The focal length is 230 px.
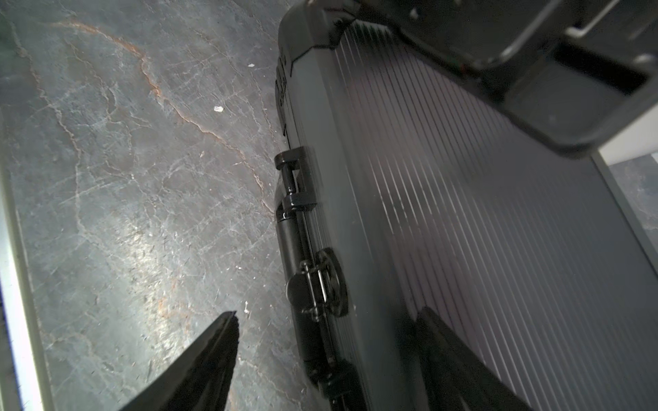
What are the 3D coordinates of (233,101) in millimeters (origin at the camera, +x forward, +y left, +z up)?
(221, 86, 87)

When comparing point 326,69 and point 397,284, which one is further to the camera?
point 326,69

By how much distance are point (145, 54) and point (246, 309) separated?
0.23 meters

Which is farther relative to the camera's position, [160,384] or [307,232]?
[307,232]

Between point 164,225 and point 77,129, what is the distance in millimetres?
102

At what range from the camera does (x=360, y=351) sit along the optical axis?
106 mm

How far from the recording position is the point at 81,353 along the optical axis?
0.15 metres

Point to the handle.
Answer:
(295, 249)

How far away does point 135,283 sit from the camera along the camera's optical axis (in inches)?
6.44

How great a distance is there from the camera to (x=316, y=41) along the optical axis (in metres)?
0.13

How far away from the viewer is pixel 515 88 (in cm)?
6.4

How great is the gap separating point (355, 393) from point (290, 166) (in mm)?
120

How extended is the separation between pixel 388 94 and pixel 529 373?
14.9cm

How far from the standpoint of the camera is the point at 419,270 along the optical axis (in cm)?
10.8

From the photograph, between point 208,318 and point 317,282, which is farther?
point 208,318

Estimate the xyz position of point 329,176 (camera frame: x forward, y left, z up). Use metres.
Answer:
(0.120, -0.003, 0.011)

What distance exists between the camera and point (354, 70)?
5.25 inches

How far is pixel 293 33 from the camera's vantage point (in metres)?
0.14
